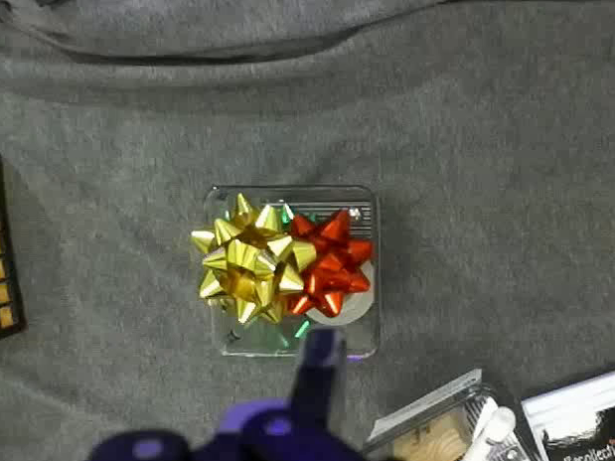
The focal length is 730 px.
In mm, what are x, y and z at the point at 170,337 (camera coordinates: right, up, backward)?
(-97, -77, -538)

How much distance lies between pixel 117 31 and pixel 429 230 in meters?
0.240

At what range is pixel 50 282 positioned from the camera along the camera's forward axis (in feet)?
1.818

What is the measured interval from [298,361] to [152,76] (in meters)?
0.215

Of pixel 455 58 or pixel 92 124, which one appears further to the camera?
pixel 92 124

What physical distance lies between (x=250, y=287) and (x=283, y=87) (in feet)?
0.472

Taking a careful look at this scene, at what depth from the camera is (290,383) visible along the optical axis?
0.521m

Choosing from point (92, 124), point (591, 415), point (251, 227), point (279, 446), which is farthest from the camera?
point (92, 124)

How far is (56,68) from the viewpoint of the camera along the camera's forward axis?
528mm

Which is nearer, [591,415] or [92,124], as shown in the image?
[591,415]

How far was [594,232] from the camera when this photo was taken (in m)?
0.457

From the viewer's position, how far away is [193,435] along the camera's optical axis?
544 mm

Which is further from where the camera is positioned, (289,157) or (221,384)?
(221,384)

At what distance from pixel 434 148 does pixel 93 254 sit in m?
0.253

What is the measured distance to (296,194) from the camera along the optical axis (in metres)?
0.462

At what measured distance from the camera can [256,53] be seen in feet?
1.606

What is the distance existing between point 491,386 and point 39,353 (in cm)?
33.0

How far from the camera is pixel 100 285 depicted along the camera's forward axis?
0.545 metres

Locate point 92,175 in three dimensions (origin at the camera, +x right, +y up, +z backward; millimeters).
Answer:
(-146, 37, -536)

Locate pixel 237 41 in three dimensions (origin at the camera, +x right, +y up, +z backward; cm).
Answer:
(-4.2, 12.0, -48.6)

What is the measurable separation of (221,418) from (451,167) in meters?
0.246

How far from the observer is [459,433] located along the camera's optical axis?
0.445 m

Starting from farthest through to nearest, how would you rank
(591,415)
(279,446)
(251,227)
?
(591,415)
(251,227)
(279,446)
